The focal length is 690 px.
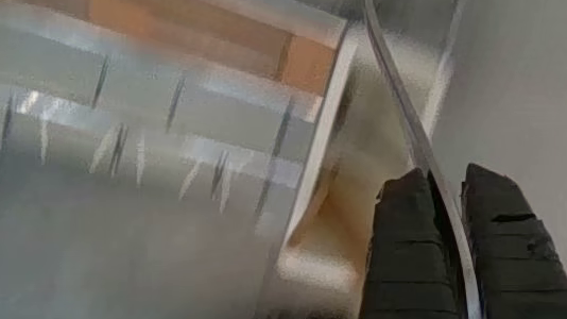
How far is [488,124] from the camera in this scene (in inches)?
18.09

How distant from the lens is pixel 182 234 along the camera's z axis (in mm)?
982

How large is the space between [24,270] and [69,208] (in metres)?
0.10

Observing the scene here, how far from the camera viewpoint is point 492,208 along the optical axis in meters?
0.12

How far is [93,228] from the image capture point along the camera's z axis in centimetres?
96.3

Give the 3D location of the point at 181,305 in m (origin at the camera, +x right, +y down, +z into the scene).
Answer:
(-0.142, 0.207, 0.997)

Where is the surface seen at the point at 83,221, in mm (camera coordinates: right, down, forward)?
(-258, 84, 960)

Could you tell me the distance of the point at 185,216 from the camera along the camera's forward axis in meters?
0.98

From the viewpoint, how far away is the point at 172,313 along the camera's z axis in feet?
3.27

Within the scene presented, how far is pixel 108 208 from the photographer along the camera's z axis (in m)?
0.96

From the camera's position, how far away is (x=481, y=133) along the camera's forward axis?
466mm
